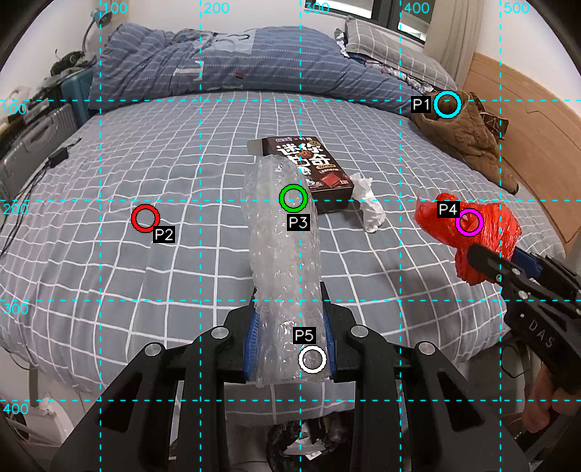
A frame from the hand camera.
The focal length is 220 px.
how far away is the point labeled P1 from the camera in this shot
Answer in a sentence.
The point labeled P1 sits about 52.8 centimeters away.
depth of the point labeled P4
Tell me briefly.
Somewhere near 13.4 centimeters.
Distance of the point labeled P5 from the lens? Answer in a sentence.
The depth is 7.0 centimeters.
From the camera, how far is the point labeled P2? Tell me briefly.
Depth: 25.9 centimeters.
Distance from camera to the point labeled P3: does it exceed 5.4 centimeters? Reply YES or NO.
YES
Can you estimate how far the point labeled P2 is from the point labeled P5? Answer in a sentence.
It's about 28.6 centimeters.
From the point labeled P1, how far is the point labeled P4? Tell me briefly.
Around 73.1 centimeters, point to point.
